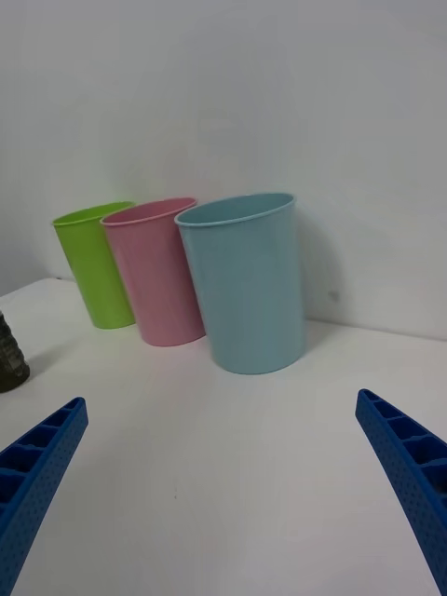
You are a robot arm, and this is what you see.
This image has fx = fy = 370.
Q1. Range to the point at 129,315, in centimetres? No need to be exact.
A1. That's 73 centimetres.

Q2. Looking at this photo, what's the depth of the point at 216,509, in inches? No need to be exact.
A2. Looks like 13 inches.

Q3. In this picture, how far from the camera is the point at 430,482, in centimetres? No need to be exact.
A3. Looks like 10 centimetres.

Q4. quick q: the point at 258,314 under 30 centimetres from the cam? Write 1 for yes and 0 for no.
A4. 0

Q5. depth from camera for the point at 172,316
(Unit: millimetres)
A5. Estimated at 608 millimetres.

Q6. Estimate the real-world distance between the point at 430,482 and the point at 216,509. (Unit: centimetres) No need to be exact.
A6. ~29 centimetres

